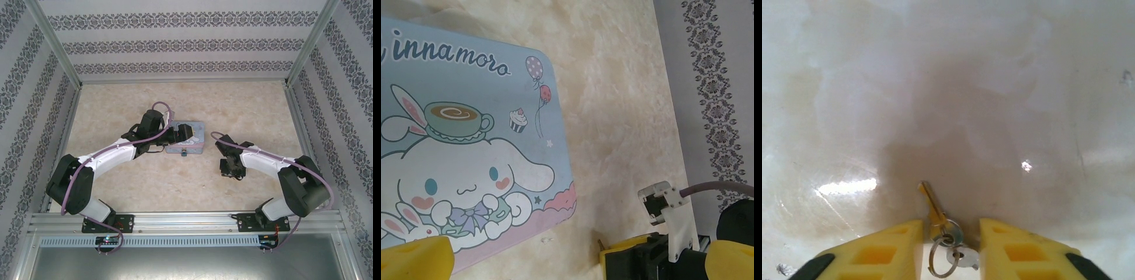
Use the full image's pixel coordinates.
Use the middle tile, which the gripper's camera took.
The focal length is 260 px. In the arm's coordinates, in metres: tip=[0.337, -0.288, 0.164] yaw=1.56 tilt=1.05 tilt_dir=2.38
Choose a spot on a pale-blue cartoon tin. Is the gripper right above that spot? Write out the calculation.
Pale-blue cartoon tin: at (472, 129)
Where the gripper would land: (479, 240)
Gap right in the image ≈ -0.012 m
Gap up in the image ≈ 0.060 m
Image right, in the arm's axes = (cos(yaw), sin(yaw)) = (cos(1.56), sin(1.56)) = (0.011, 1.000)
Image up, in the arm's axes = (-sin(yaw), cos(yaw)) = (-1.000, 0.011)
Move = gap right × image right + gap up × image up = -0.012 × (0.011, 1.000) + 0.060 × (-1.000, 0.011) = (-0.060, -0.011) m
Goal = tip + move = (0.337, -0.288) + (-0.060, -0.011) = (0.277, -0.299) m
Distance to move = √((-0.060)² + (-0.011)²) = 0.061 m
Lined up (within 0.02 m)? 0.061 ≥ 0.02, so no
